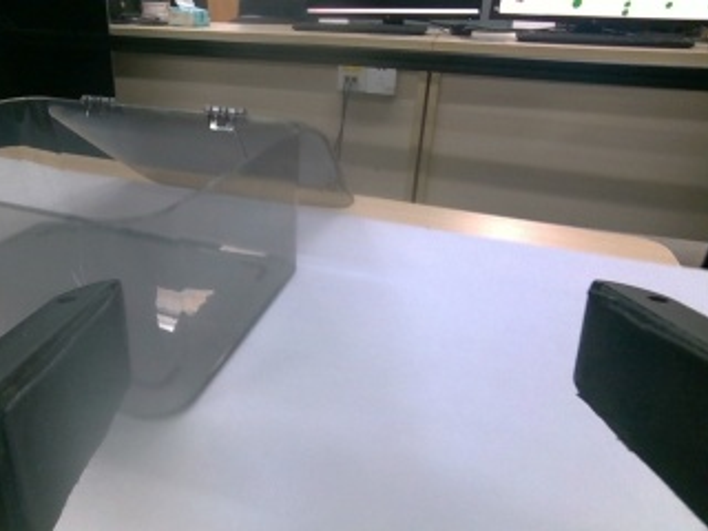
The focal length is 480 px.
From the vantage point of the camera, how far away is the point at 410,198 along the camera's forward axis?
5.121 feet

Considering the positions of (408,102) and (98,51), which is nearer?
(98,51)

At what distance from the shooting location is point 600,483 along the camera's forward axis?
19.7 cm

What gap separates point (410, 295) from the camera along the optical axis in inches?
12.13

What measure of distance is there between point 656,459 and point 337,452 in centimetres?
14.3

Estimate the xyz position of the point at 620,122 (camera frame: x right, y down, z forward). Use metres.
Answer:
(0.697, -0.376, 1.327)

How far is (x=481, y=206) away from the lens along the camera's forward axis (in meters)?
1.539

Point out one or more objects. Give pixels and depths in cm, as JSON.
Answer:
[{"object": "box", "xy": [63, 242], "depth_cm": 16.9}]

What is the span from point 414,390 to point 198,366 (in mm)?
103

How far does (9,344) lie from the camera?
0.209 feet

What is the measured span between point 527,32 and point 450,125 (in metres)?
0.386

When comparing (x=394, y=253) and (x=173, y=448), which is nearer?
(x=173, y=448)

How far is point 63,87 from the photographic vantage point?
1.246 meters

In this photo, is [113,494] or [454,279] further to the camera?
[454,279]

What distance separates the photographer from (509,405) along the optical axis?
23.0 centimetres

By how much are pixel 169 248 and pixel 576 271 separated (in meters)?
0.284

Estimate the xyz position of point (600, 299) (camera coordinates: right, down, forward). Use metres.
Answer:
(0.043, 0.006, 0.088)

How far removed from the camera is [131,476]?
0.596 feet
